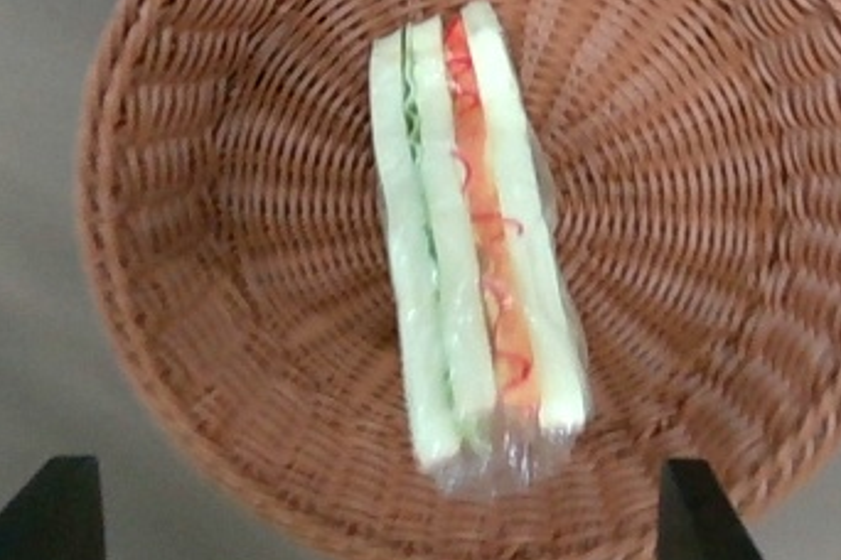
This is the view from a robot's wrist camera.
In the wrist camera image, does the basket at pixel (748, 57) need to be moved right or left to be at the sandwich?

left

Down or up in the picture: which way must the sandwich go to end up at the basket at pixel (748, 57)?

up

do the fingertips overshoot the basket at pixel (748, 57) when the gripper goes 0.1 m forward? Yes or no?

no

